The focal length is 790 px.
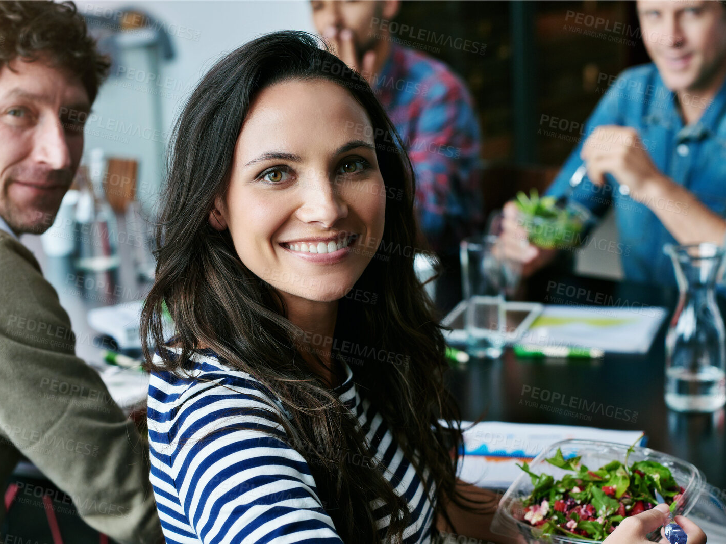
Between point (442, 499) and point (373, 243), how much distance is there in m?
0.40

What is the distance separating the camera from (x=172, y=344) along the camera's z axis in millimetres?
941

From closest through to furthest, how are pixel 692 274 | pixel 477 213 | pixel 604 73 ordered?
pixel 692 274
pixel 477 213
pixel 604 73

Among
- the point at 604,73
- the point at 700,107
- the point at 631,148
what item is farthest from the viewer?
the point at 604,73

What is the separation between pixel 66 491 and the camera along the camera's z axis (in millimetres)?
1208

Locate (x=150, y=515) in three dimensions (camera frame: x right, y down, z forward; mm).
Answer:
(-318, 365, 1181)

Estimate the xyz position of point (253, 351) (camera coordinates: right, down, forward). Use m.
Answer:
(-0.13, 0.09, 0.91)

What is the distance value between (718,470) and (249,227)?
0.80m

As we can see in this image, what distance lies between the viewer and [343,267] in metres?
0.94

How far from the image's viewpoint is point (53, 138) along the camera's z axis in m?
1.34

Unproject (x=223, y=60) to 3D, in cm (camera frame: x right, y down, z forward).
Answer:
(-17, -25, 95)

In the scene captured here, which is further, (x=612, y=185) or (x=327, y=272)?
(x=612, y=185)

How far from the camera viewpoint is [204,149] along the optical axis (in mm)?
920

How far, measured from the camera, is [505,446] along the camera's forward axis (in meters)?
1.30

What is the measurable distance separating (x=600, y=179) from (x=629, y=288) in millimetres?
338

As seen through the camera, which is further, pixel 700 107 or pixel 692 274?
pixel 700 107

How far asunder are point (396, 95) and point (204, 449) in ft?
7.46

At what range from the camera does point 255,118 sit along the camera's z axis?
897 millimetres

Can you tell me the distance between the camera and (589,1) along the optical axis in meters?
4.76

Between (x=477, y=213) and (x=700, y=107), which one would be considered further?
(x=477, y=213)

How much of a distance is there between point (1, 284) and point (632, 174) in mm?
1530

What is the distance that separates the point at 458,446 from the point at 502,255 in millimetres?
671

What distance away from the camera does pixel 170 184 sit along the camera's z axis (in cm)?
98
